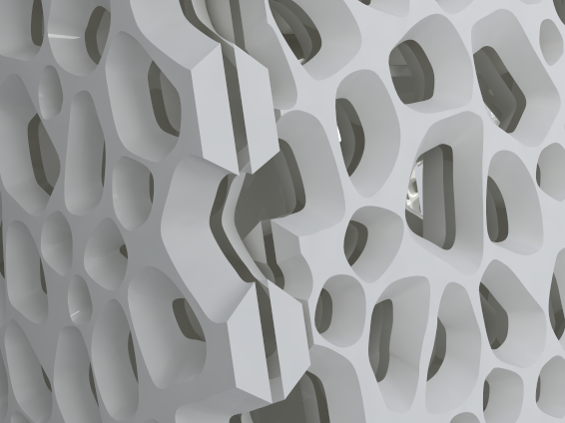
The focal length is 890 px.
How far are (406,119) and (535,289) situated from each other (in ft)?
1.26

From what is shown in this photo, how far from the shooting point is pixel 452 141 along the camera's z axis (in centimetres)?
141

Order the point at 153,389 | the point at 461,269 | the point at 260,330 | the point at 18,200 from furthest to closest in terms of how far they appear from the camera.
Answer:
1. the point at 18,200
2. the point at 461,269
3. the point at 153,389
4. the point at 260,330

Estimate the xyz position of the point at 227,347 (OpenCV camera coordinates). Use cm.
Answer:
(-7, 16, 105)

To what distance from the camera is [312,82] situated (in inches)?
45.8

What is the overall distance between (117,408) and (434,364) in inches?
20.2

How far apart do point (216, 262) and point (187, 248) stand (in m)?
0.04

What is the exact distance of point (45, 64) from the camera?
1310 mm

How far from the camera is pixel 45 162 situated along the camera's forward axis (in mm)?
1513

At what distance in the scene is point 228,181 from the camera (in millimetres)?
1204

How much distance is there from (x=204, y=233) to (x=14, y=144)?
529mm

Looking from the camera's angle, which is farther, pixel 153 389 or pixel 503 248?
pixel 503 248

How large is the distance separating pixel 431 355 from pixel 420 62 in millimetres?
482

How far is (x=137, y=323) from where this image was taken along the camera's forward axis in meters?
1.20

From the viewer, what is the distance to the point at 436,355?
1455 millimetres

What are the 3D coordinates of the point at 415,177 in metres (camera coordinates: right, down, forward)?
(0.79, -0.21, 5.31)

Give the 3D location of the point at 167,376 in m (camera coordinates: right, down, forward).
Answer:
(-0.15, 0.22, 1.17)

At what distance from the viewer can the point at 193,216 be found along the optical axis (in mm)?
1124

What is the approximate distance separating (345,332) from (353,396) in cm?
8

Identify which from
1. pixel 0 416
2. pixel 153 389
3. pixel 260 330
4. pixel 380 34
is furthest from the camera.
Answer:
pixel 0 416

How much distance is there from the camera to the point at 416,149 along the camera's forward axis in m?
1.29

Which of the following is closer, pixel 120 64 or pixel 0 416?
pixel 120 64

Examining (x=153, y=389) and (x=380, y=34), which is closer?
(x=153, y=389)
